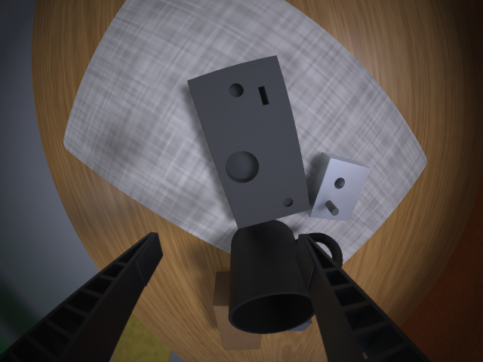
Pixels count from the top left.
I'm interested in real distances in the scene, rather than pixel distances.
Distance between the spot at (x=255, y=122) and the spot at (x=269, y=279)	0.121 m
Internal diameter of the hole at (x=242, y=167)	0.028 m
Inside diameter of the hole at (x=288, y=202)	0.010 m
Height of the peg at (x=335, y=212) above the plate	0.016 m
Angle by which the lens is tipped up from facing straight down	22 deg
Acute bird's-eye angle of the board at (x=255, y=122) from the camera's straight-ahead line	14 deg
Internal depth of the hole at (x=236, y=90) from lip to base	0.008 m
